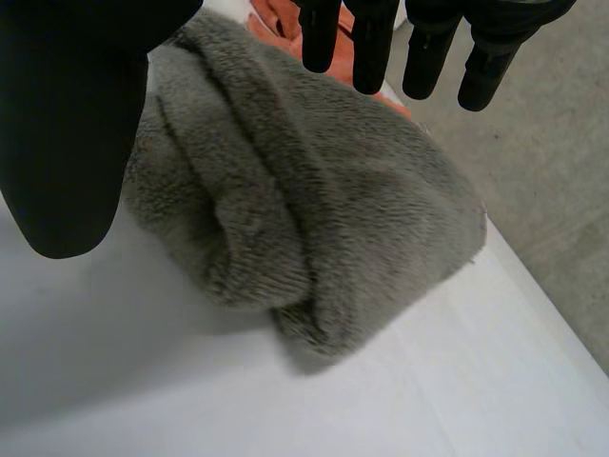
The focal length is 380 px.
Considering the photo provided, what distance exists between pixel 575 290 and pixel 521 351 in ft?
1.121

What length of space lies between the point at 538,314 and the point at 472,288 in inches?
7.78

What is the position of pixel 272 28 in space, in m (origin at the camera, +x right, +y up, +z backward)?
(-0.033, 0.230, -0.434)

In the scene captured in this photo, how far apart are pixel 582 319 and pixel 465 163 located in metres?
0.336

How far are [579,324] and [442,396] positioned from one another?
0.529 m

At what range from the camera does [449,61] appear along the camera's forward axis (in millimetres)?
783

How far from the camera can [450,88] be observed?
30.60 inches

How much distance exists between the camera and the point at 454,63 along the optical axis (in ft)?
2.543

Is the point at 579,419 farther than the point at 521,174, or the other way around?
the point at 521,174

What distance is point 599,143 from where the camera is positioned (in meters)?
0.604

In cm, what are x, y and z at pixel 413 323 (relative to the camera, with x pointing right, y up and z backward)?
(7.6, -6.6, -25.4)

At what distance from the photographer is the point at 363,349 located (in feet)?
0.668

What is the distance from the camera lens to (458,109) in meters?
0.763

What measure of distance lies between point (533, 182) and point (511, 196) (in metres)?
0.042

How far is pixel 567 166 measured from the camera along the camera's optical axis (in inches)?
24.81

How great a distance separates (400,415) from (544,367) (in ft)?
0.931

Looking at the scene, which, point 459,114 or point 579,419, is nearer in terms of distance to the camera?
point 579,419

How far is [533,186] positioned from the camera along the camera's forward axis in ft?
2.171

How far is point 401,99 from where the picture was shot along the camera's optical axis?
0.848 m

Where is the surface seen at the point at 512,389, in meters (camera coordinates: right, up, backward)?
(0.168, -0.131, -0.296)

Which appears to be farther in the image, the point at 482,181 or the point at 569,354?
the point at 482,181

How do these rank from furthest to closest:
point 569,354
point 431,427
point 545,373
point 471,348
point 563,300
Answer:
point 563,300, point 569,354, point 545,373, point 471,348, point 431,427

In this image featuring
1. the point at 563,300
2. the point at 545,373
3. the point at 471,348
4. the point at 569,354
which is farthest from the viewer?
the point at 563,300
